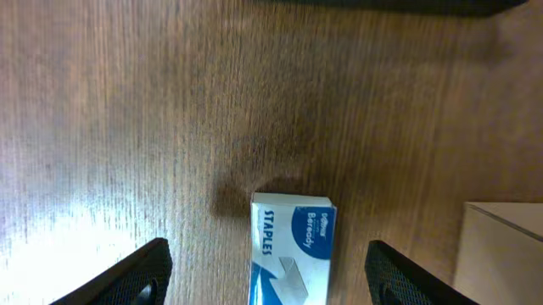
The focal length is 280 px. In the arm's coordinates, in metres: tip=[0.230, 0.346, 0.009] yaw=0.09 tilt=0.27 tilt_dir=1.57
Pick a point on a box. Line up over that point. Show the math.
Box: pixel (293, 219)
Going straight down, the gripper lands at: (268, 243)
Offset right in the picture: about 0.009 m
Offset up in the picture: about 0.009 m
Picture right, in the arm's axes = (cos(yaw), sin(yaw)) = (cos(0.09), sin(0.09)) = (0.996, 0.090)
Picture up, in the arm's axes = (-sin(yaw), cos(yaw)) = (-0.090, 0.996)
Move = offset right * picture right + offset up * picture up = 0.009 * (0.996, 0.090) + 0.009 * (-0.090, 0.996) = (0.008, 0.010) m
New position = tip + move = (0.230, 0.346) + (0.008, 0.010) = (0.238, 0.356) m
Distance to move = sqrt(0.008^2 + 0.010^2) = 0.013 m
Lined up before moving (within 0.02 m)? 0.013 < 0.02, so yes
